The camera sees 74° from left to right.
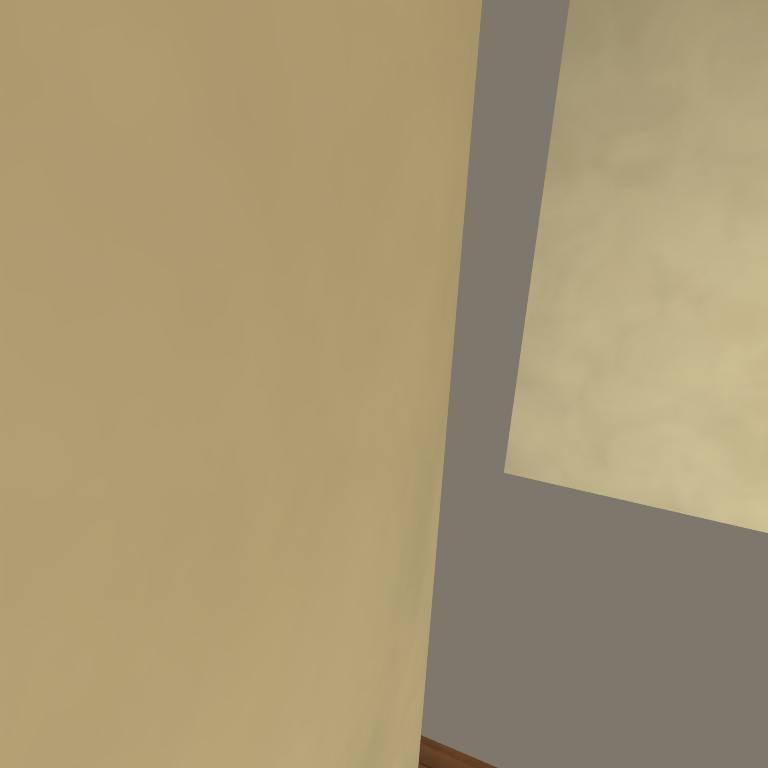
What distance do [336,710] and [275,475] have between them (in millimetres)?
314

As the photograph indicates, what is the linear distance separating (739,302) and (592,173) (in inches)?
34.61

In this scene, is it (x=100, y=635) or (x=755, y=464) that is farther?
(x=755, y=464)

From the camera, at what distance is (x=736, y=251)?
2.214m

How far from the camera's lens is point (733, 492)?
101.59 inches

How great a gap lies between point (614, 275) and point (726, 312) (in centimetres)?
51.0

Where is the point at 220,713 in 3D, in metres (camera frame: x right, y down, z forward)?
(-0.093, 0.187, 0.288)

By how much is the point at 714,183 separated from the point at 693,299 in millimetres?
499

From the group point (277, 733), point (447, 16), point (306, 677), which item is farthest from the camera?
point (447, 16)

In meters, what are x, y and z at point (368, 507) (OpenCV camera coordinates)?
(-0.014, 0.114, 0.467)

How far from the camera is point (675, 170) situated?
2.193 meters

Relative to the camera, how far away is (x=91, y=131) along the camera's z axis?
6.23 inches

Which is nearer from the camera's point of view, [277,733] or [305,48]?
[305,48]

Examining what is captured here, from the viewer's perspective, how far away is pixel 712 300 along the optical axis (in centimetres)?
231.4

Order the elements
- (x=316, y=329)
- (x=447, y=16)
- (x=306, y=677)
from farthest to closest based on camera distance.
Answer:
(x=447, y=16)
(x=306, y=677)
(x=316, y=329)

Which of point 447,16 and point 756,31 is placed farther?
point 756,31

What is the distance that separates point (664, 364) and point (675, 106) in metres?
1.138

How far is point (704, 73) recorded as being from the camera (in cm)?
204.3

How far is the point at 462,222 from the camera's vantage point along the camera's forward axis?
60.8 centimetres

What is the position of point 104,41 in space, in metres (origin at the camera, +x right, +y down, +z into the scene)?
(-0.087, -0.106, 0.157)

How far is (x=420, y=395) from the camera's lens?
0.566 meters

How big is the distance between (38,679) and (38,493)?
0.223 ft

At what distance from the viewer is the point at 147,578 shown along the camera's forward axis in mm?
215
